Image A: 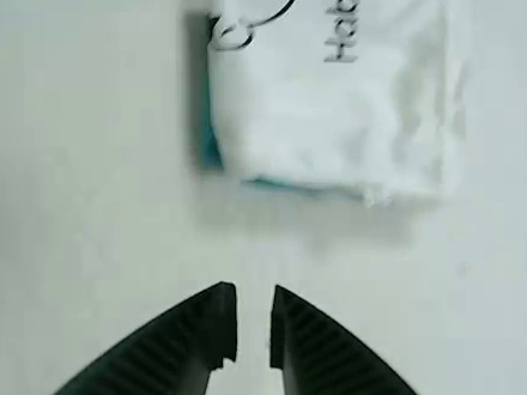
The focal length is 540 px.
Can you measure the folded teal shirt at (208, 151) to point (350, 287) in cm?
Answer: 12.0
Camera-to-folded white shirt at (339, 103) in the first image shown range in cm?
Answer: 30.7
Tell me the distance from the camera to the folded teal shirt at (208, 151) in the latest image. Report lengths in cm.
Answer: 33.6
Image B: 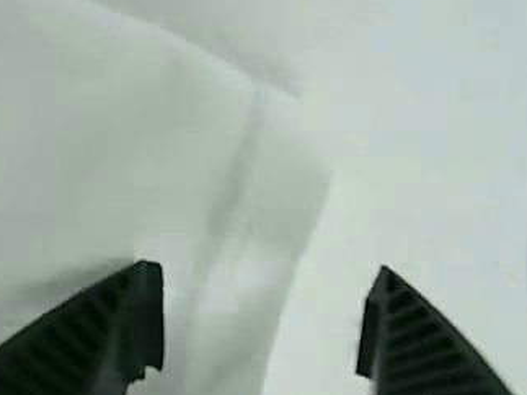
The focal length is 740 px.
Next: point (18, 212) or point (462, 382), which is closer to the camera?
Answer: point (462, 382)
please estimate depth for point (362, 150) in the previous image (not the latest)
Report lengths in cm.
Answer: 30.2
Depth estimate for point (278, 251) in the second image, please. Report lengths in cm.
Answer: 16.2
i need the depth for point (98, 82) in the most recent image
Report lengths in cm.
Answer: 14.7
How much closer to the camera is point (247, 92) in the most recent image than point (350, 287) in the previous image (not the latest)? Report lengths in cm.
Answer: 17.9
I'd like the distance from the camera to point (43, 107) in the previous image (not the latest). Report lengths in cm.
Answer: 33.0
